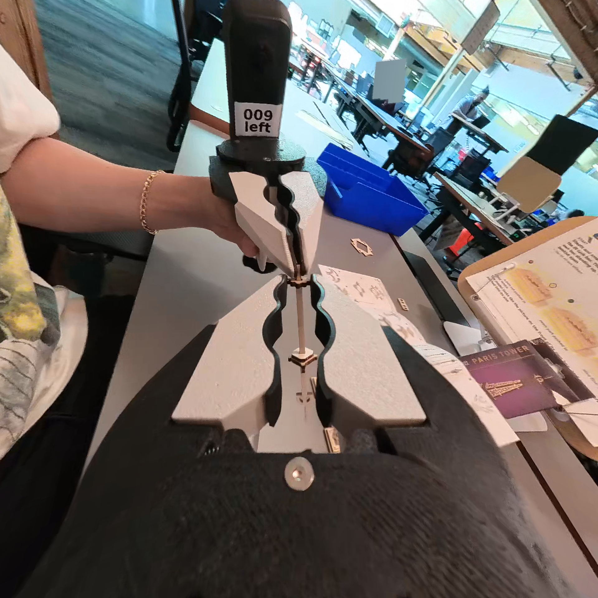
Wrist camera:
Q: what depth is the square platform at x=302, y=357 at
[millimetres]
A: It's about 158 millimetres away.
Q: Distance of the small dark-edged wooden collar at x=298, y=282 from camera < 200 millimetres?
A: yes
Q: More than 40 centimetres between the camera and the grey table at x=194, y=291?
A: no
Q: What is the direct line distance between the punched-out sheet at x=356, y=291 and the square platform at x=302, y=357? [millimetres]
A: I'd say 345 millimetres.
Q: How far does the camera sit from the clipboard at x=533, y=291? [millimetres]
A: Roughly 419 millimetres from the viewpoint.
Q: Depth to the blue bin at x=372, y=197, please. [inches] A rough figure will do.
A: Estimated at 25 inches.
